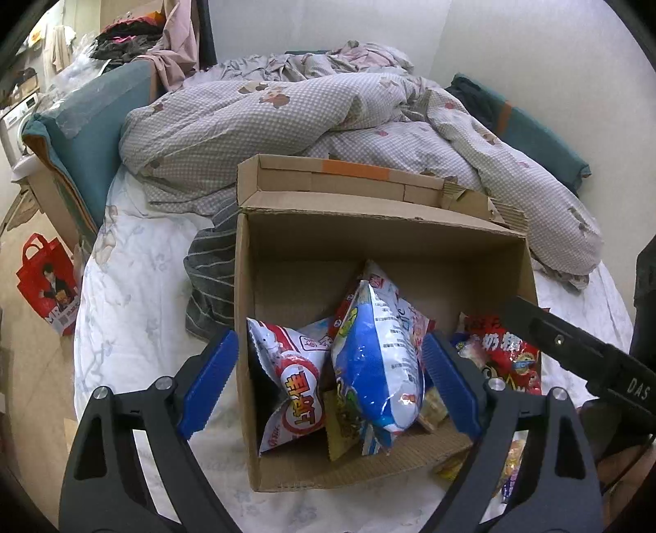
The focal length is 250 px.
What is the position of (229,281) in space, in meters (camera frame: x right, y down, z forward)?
(-0.095, 0.017, 0.228)

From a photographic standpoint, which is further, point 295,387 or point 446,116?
point 446,116

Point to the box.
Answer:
[246, 312]

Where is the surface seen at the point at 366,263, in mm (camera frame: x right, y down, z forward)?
(37, 0, 253)

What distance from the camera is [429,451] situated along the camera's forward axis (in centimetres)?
14.3

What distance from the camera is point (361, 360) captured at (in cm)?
13.1

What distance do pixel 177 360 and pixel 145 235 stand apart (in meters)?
0.200

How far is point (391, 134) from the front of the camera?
439 millimetres

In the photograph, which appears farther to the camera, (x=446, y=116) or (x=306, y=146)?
(x=446, y=116)

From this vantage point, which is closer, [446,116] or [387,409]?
[387,409]

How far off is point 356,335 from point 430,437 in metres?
0.129

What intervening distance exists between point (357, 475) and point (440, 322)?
19.6 centimetres

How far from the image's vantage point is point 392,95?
0.404 metres

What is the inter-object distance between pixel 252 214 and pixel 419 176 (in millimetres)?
290

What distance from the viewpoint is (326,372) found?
0.530 ft

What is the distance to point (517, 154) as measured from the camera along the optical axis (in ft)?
1.256

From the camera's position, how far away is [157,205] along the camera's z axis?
0.330 metres

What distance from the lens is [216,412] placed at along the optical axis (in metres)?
0.193
